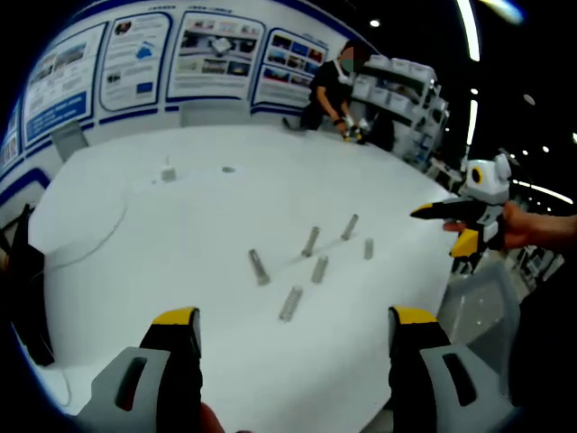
Distance of the point at (386, 212) from the lens, in centimeters? Answer: 53.7 cm
Distance of the point at (246, 286) from the lens, in centimeters? Answer: 24.9 cm
Distance of the point at (427, 155) from the lens, in centimeters? Answer: 262.6 cm
